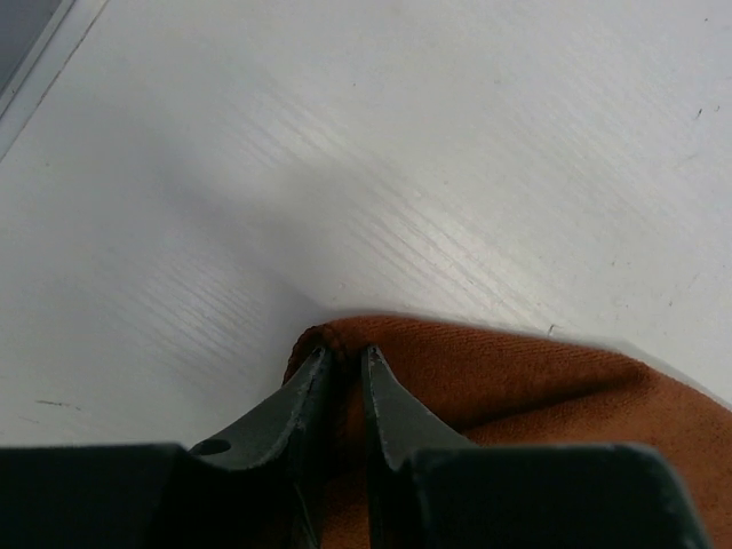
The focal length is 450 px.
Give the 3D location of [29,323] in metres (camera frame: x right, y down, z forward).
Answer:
(-0.109, 0.014, 0.139)

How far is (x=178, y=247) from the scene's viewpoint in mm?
141

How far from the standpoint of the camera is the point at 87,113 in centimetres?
13.1

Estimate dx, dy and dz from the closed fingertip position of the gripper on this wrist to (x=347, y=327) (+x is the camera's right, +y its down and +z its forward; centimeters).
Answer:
(-0.1, -0.8, 0.1)

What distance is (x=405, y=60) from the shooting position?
5.53 inches

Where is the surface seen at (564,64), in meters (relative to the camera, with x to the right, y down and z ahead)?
(0.064, -0.071, 0.148)

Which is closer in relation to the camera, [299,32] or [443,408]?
[299,32]

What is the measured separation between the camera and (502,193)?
0.501 feet

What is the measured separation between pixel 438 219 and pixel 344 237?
0.032 metres

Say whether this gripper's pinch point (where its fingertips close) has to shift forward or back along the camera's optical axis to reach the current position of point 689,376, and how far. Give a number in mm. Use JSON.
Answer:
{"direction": "forward", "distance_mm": 29}

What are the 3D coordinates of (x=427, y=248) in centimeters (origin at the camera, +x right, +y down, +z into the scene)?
(1.8, -1.0, 15.3)

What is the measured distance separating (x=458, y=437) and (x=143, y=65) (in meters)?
0.134

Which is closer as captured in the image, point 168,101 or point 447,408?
point 168,101

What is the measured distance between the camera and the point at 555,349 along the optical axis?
162 millimetres

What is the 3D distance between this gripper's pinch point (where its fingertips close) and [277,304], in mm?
28

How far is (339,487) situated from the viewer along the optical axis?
0.488 feet

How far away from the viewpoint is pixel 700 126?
15.8cm

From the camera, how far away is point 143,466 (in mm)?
33

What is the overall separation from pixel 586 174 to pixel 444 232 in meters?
0.055

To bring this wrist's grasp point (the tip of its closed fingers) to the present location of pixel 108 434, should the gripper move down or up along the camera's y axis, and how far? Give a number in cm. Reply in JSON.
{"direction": "down", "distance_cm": 2.8}

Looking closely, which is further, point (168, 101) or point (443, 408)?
point (443, 408)

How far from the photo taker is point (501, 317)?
0.529 ft

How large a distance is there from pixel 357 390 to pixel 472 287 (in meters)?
0.054

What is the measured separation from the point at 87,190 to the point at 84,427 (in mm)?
78

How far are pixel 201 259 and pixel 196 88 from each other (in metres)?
0.052
